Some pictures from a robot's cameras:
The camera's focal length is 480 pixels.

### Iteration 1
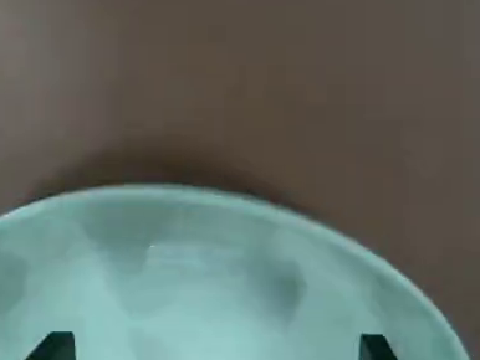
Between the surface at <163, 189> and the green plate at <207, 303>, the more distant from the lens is the green plate at <207, 303>.
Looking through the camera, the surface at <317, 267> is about 0.159 meters away.
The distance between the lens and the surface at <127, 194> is 0.137 meters.
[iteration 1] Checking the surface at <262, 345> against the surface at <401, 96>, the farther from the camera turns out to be the surface at <262, 345>.

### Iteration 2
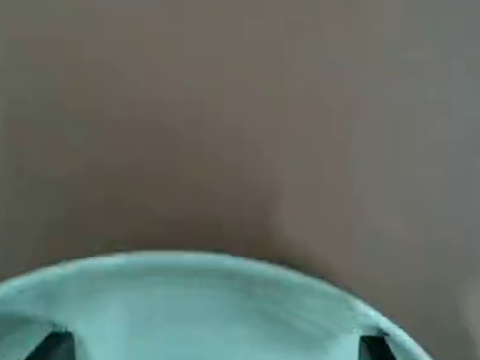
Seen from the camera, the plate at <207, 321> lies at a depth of 0.144 meters.
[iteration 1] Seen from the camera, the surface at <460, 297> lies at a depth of 0.168 meters.
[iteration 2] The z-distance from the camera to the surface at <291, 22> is 0.116 meters.
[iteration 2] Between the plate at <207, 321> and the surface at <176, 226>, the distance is 0.031 meters.
